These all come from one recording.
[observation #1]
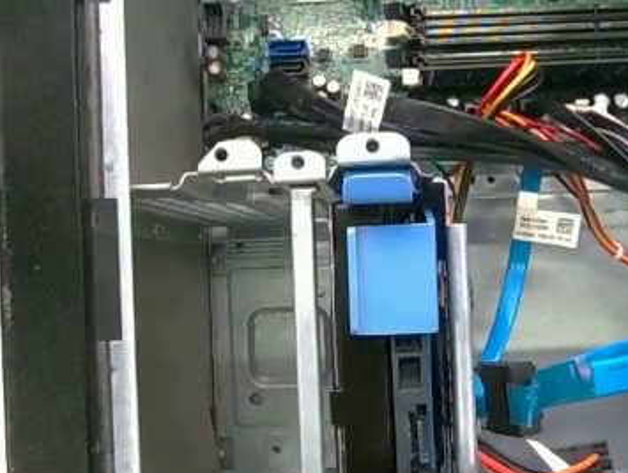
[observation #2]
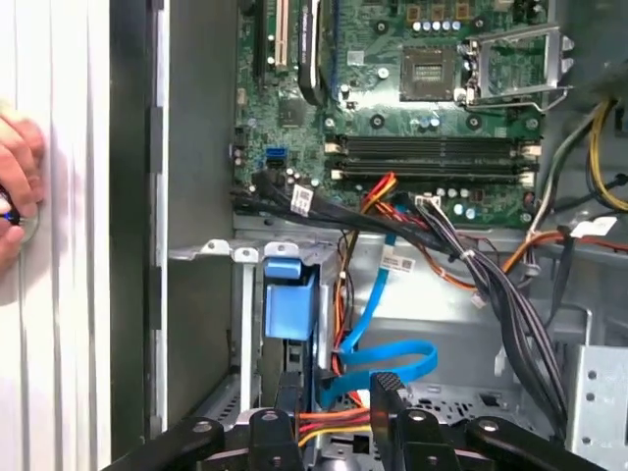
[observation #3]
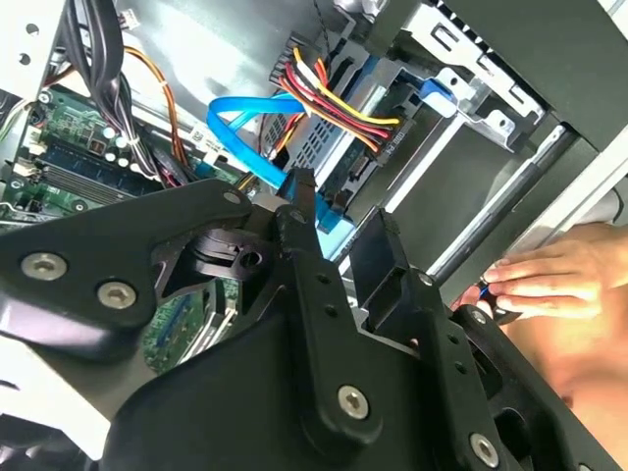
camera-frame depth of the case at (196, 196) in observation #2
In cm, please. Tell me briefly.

Approximately 25 centimetres.

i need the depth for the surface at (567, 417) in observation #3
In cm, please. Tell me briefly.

Roughly 9 centimetres.

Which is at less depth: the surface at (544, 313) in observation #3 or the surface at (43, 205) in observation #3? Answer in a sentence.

The surface at (43, 205) in observation #3 is nearer the lens.

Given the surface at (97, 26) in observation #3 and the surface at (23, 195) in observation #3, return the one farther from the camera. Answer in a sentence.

The surface at (23, 195) in observation #3 sits farther back.

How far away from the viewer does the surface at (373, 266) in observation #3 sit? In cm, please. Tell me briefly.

Roughly 13 centimetres.

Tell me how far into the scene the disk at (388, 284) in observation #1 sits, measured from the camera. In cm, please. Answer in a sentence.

I'd estimate 17 centimetres.

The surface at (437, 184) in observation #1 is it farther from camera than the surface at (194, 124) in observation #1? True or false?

False.

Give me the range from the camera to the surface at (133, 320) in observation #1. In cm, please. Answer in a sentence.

It's about 16 centimetres away.

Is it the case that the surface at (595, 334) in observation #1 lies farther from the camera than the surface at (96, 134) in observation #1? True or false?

True.

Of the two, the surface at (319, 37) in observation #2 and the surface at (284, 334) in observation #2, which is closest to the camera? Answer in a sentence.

The surface at (284, 334) in observation #2 is closer to the camera.

